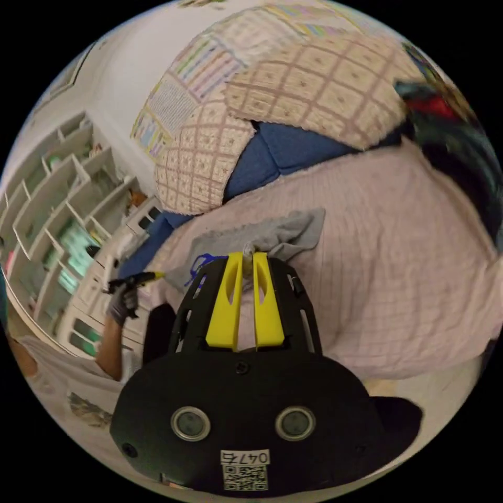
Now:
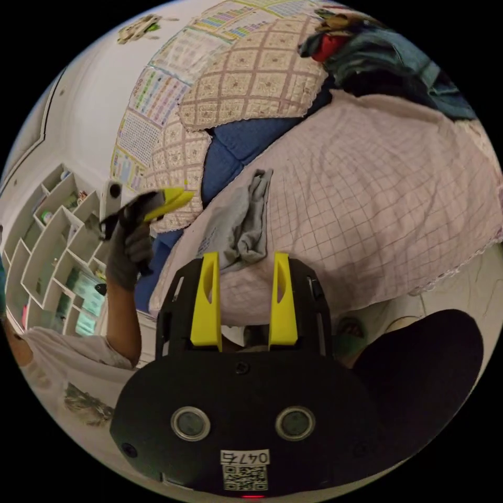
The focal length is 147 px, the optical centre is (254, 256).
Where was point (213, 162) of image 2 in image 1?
[249, 159]
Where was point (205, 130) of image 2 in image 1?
[250, 121]
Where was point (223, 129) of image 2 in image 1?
[273, 128]
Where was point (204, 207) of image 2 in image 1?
[223, 203]
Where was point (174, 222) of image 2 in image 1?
[186, 207]
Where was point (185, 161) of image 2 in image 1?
[217, 148]
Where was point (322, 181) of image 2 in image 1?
[385, 276]
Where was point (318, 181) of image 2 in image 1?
[381, 273]
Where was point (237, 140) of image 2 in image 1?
[284, 145]
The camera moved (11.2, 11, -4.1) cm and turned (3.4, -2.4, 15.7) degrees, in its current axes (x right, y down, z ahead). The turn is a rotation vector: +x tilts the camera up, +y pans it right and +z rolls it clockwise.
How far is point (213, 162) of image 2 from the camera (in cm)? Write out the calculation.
Same point in image 1: (249, 159)
Lens distortion: too large to triangulate
Estimated depth: about 72.6 cm
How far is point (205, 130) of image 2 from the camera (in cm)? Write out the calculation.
Same point in image 1: (250, 121)
Lens distortion: too large to triangulate
Estimated depth: about 64.9 cm
